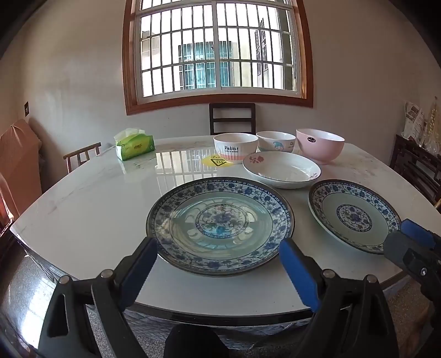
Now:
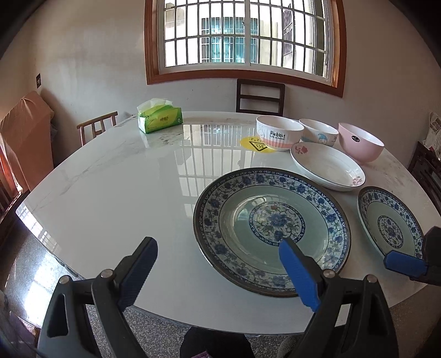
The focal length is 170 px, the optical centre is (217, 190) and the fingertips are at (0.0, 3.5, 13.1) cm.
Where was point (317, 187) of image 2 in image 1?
[264, 187]
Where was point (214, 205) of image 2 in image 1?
[166, 210]
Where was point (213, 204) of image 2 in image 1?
[166, 209]
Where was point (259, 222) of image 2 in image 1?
[204, 221]
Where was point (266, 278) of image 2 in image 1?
[202, 262]
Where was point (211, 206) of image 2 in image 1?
[164, 210]
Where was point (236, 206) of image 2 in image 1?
[186, 210]
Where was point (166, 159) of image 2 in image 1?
[140, 181]
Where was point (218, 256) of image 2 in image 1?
[163, 246]
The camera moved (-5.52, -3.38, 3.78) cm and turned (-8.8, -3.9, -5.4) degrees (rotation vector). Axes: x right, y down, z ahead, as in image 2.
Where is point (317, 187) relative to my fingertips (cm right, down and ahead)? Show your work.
Same point in image 1: (264, 187)
Lens distortion: too large to triangulate
Depth by eye: about 22.6 cm
Right of the camera: about 15.2 cm
Down from the camera: about -0.5 cm
Offset = (right, down, depth) - fingertips = (15.2, -0.5, 22.6) - (0.0, 3.5, 13.1) = (15.2, -4.0, 9.5) cm
Between the fingers? no
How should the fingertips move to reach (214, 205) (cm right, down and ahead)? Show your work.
Same point in image 1: (166, 210)
Lens distortion: small
Corrected for the turn = (166, 210) rotated by (8.8, 3.9, 5.4) degrees = (178, 179)
Shift in x = 178 - 214 = -36 px
Pixels from centre = 178 - 217 = -39 px
Depth = (focal length * move right - pixels from centre * move ahead) / shift = (170 * (-5.52) - (-39) * 3.78) / (-36) = (-938.4 - (-147.42)) / (-36) = -790.98 / (-36) = 22.0 cm
Right of the camera = (x - centre x) * depth / focal length = (214 - 217) * 22.0 / 170 = -0.4 cm
Down from the camera = (y - centre y) * depth / focal length = (205 - 190) * 22.0 / 170 = 1.9 cm
Offset = (right, down, depth) - fingertips = (-0.4, 1.9, 22.0) - (0.0, 3.5, 13.1) = (-0.4, -1.6, 8.9) cm
Between the fingers? no
